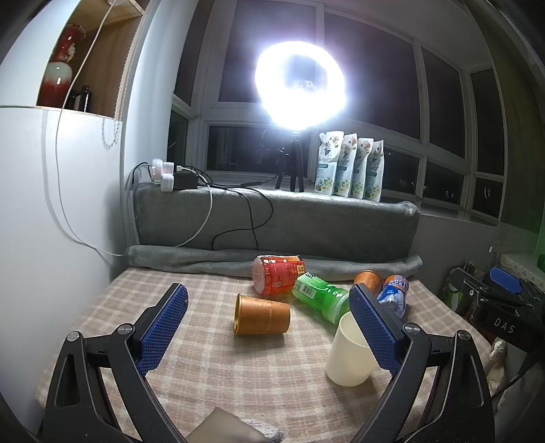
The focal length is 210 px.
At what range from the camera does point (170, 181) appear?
18.09 inches

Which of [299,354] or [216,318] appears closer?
[299,354]

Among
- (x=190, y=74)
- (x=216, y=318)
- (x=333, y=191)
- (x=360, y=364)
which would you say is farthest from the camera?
(x=190, y=74)

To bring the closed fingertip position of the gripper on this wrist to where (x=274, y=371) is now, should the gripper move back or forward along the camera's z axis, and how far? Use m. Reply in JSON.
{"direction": "forward", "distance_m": 0.111}

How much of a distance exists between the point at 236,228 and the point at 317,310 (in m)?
0.27

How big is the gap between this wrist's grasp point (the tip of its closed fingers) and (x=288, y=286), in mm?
293

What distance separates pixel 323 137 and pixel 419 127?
1160mm

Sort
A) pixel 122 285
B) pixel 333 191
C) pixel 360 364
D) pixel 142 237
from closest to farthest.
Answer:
pixel 360 364 < pixel 122 285 < pixel 142 237 < pixel 333 191

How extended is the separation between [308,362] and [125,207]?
56.8 centimetres

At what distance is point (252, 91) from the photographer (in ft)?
3.49

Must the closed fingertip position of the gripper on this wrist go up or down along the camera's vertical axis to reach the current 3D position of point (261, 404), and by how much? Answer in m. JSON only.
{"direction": "down", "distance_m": 0.181}

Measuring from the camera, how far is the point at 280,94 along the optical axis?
0.51m

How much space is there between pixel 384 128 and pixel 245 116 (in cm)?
91.0

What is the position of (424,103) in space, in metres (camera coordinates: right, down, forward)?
(1.200, -0.952, 1.062)

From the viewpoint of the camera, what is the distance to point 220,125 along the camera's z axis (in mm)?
1137

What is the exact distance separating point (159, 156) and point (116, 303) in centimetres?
55.5

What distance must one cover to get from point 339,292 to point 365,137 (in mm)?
1180

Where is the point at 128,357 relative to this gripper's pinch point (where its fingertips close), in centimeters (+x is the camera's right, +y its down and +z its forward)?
(-4.8, 1.0, -8.1)

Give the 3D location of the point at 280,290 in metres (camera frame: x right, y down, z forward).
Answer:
(0.024, 0.126, 0.405)

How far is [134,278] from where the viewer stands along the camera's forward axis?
1.357ft

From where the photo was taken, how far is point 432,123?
1.11 m

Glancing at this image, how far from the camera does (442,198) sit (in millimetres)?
1292

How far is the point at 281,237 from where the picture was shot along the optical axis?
518mm

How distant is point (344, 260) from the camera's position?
1.775ft

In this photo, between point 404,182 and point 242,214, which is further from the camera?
point 404,182

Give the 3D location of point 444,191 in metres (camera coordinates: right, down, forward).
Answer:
(1.467, -0.296, 1.276)

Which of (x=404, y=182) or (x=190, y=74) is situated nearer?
(x=190, y=74)
